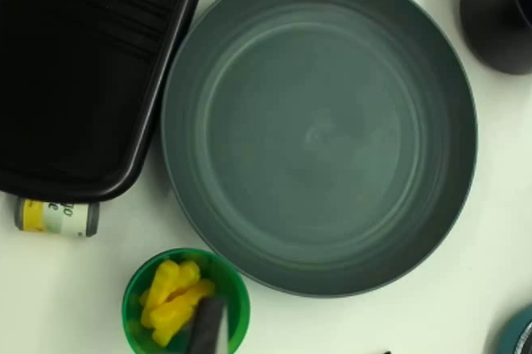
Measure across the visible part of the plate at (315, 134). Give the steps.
Actual span ≈ 25.1 cm
Edges: (161, 131), (476, 131)
Span in the image = 476 - 161 = 315 px
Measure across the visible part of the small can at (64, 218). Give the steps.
Actual span ≈ 5.5 cm
Edges: (13, 215), (97, 221)
Span in the image = sqrt((97 - 13)^2 + (221 - 215)^2) = 84 px
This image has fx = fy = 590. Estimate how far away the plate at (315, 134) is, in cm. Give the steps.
Distance = focal length * actual span / span in the image = 590 * 25.1 / 315 = 47.0 cm
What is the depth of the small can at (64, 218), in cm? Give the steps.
Distance = focal length * actual span / span in the image = 590 * 5.5 / 84 = 38.6 cm
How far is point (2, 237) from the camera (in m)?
0.421
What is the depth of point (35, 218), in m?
0.403
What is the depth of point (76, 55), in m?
0.428
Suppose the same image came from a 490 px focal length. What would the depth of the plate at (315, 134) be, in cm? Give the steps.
Distance = focal length * actual span / span in the image = 490 * 25.1 / 315 = 39.0 cm
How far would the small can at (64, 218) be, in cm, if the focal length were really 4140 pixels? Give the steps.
Distance = focal length * actual span / span in the image = 4140 * 5.5 / 84 = 271.1 cm
